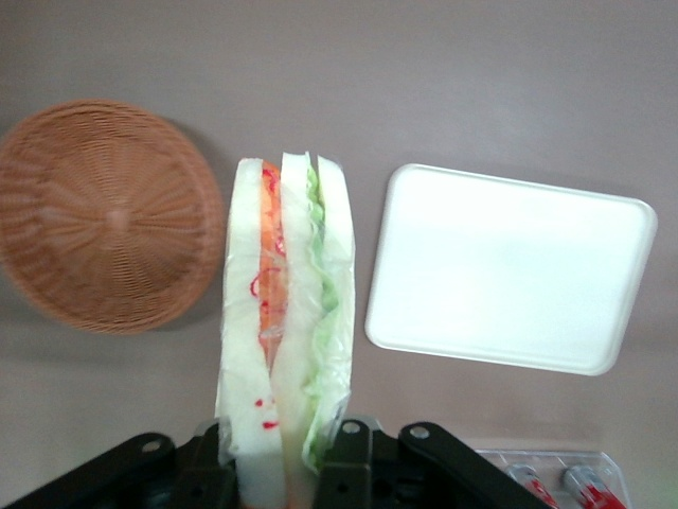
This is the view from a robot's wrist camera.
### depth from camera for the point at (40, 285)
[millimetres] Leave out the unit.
535

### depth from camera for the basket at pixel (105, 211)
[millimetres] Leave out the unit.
551

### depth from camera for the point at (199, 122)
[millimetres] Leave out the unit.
542

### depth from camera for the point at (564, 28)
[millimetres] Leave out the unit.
528

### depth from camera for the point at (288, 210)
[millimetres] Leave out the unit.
154

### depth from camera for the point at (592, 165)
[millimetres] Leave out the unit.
563

